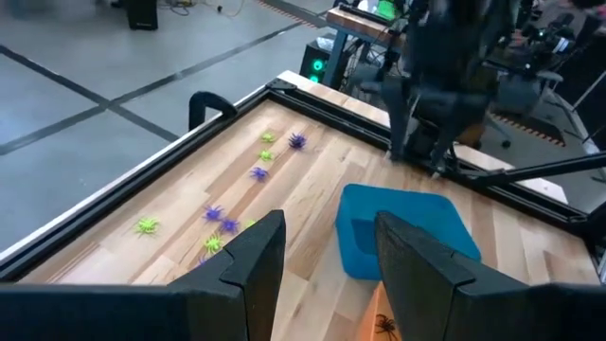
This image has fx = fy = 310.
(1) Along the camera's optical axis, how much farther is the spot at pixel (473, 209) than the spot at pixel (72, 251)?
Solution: 24.4 cm.
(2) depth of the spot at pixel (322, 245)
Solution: 45.4 cm.
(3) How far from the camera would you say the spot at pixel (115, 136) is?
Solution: 178.9 cm.
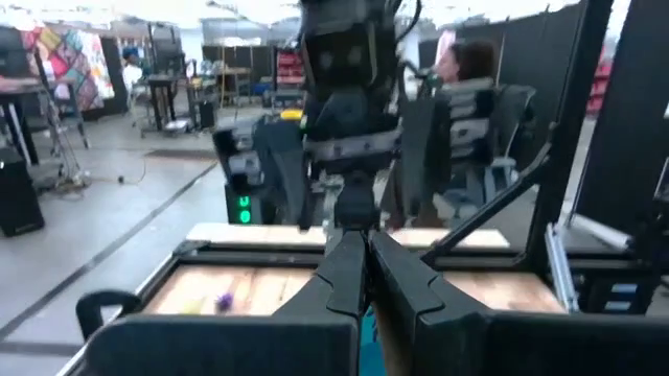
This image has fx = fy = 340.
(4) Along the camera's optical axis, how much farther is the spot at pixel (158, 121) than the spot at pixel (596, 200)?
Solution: 301.8 cm.
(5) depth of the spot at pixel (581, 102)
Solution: 55.9 cm.
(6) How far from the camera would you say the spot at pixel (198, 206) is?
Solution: 326.2 cm.
